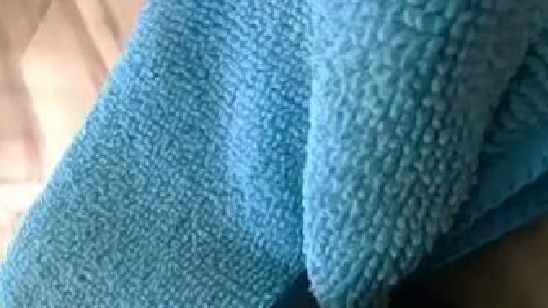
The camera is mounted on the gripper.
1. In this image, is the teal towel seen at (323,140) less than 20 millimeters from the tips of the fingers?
no
